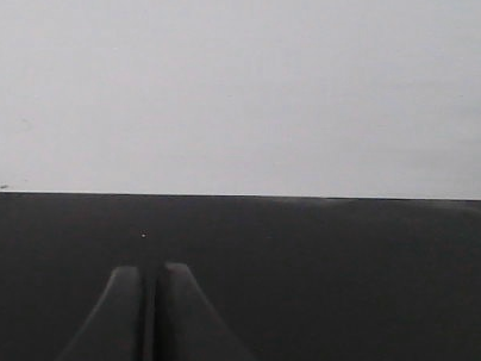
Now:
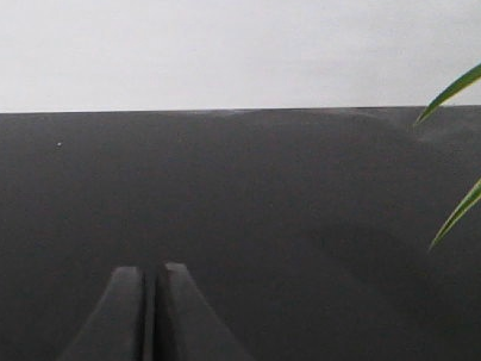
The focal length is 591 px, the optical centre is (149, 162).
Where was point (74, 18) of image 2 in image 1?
[163, 103]
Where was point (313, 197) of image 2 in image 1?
[420, 322]
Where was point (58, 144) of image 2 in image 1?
[143, 236]
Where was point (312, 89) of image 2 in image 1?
[415, 179]
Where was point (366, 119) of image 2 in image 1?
[476, 217]
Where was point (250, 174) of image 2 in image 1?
[347, 286]
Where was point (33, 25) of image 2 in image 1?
[122, 110]
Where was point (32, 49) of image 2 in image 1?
[120, 132]
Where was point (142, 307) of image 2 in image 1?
on the gripper
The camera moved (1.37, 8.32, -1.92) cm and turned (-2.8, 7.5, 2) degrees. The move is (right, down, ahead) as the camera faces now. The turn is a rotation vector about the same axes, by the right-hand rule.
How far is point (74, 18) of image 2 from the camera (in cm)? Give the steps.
In image 1: (163, 103)
Lens distortion: small
Without the rotation = (163, 103) rotated by (2.8, -7.5, -2) degrees = (83, 74)
Disparity in y = 74 - 18 = 56 px
Pixels from centre = 74 - 162 = -88 px
Depth = (focal length * move down - pixels from centre * move ahead) / disparity = (591 * 8.32 - (-88) * (-1.92)) / 56 = (4917.12 - 168.96) / 56 = 4748.16 / 56 = 84.8 cm
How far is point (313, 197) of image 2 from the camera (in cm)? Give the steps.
In image 1: (420, 322)
Lens distortion: small
Without the rotation = (420, 322) rotated by (2.8, -7.5, -2) degrees = (333, 277)
Disparity in y = 277 - 197 = 80 px
Pixels from centre = 277 - 162 = 115 px
Depth = (focal length * move down - pixels from centre * move ahead) / disparity = (591 * 8.32 - 115 * (-1.92)) / 80 = (4917.12 - (-220.8)) / 80 = 5137.92 / 80 = 64.2 cm
